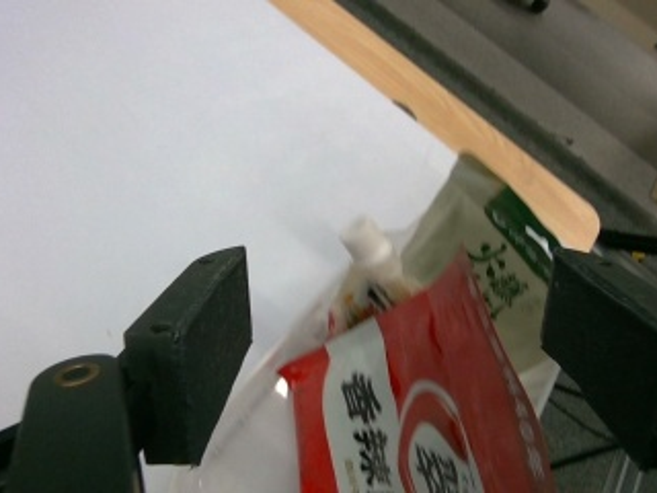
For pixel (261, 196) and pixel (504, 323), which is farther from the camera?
pixel (261, 196)
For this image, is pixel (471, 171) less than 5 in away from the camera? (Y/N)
N
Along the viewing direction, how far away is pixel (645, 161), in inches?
55.9 in
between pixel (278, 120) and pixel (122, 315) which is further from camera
pixel (278, 120)
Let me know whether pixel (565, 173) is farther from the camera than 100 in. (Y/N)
N
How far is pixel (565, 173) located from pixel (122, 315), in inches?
53.4 in
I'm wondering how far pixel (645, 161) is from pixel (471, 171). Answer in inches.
61.3 in
